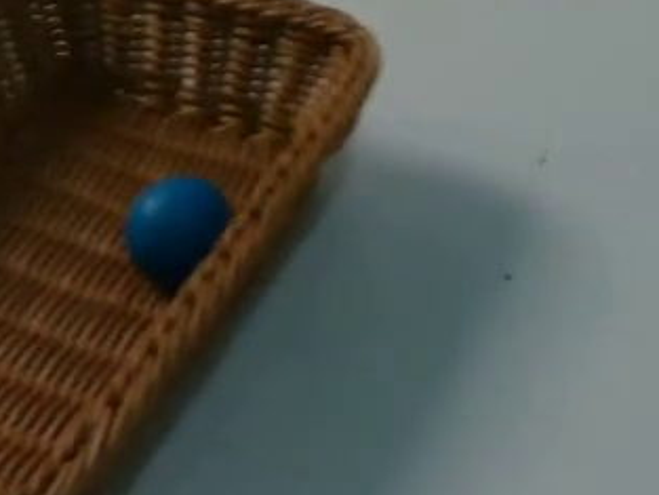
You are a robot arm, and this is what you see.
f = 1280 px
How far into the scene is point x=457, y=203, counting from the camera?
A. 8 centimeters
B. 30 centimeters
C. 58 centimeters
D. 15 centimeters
C.
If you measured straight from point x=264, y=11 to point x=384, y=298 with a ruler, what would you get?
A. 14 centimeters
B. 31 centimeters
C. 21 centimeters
A.
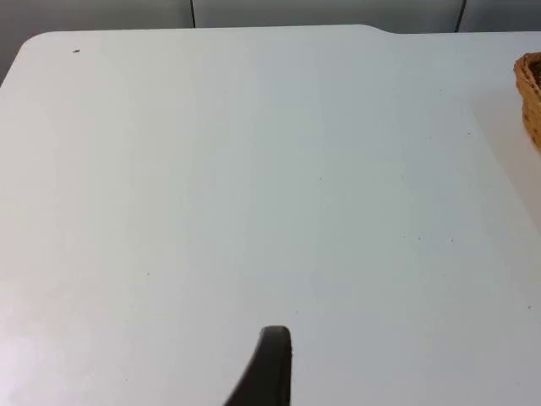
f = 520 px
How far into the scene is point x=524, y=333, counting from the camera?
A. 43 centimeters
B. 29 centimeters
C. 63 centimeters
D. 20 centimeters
A.
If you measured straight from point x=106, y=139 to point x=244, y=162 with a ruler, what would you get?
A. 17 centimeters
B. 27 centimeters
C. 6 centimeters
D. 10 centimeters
A.
